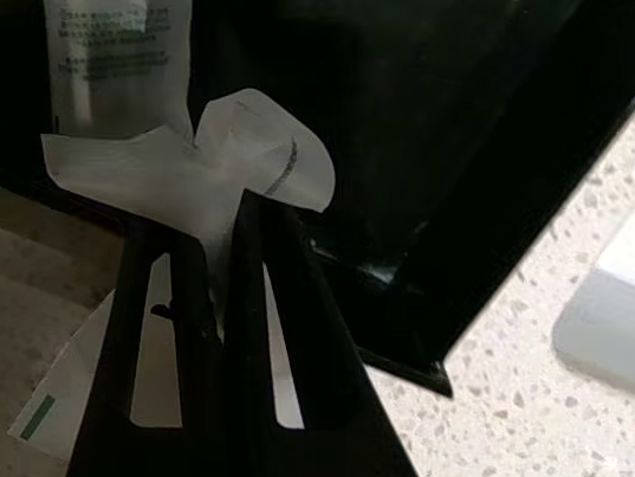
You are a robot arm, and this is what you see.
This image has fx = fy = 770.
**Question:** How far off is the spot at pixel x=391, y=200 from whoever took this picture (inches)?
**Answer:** 8.6 in

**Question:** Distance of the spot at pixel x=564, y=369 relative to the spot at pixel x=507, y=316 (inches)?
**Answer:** 1.1 in

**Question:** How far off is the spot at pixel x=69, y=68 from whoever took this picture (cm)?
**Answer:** 17.3 cm

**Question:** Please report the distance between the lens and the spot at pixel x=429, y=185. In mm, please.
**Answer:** 218 mm

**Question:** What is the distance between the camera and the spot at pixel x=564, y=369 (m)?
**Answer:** 0.265 m

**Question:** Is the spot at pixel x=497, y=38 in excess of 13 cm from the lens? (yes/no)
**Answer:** Yes

